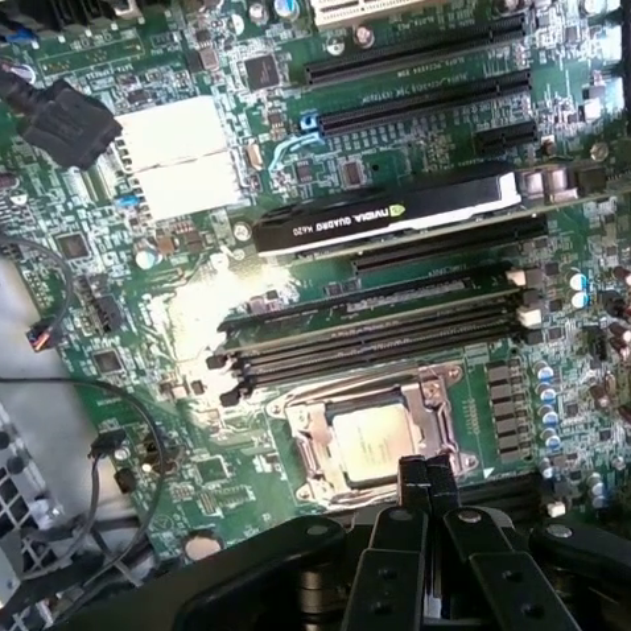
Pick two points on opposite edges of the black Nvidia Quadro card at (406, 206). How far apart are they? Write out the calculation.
Real span ≈ 8.8 cm
Opposite edges: (253, 239), (515, 183)
Apparent span = √((515 - 253)² + (239 - 183)²) = 268 px
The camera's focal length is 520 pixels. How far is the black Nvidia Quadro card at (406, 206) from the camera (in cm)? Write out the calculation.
Distance = focal length · real span / apparent span = 520 · 8.8 / 268 = 17.1 cm
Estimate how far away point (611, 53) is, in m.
0.216
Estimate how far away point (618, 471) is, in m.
0.295
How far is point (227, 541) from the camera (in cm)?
30.4
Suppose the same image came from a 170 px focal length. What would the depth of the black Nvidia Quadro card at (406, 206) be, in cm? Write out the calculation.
Distance = focal length · real span / apparent span = 170 · 8.8 / 268 = 5.6 cm
